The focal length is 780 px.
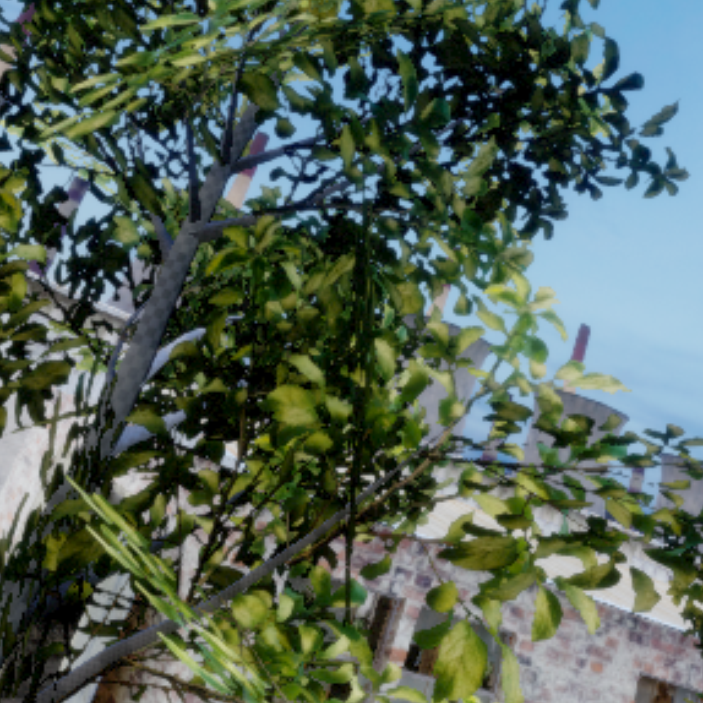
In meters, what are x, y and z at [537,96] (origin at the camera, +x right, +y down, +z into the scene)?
(0.99, -1.37, 3.96)

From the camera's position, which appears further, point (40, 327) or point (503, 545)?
point (40, 327)

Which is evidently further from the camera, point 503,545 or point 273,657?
point 273,657

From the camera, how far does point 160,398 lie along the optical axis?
5.37 metres

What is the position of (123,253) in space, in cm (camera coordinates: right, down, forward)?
(-142, -65, 492)

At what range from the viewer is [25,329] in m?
3.69

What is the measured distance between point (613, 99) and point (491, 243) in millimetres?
1032

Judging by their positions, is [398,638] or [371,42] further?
[398,638]

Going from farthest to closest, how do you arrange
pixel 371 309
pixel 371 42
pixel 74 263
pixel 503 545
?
pixel 74 263, pixel 371 42, pixel 503 545, pixel 371 309

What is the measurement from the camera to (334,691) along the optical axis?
23.9m

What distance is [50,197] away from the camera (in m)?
5.27

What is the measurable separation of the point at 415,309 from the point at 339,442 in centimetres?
114

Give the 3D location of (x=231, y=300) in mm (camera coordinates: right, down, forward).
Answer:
(-443, -215, 2934)

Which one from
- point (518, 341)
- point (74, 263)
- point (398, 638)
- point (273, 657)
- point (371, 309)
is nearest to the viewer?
point (371, 309)

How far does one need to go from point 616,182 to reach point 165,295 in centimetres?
266

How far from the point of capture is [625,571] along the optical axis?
1970 cm

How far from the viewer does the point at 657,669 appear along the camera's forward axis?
12.9 m

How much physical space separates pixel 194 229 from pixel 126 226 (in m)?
0.87

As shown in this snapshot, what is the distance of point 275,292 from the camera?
3.07 m

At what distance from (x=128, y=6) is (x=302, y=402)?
6.37 feet

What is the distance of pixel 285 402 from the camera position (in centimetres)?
321

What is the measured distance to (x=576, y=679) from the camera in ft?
39.4

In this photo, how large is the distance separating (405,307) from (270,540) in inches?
220
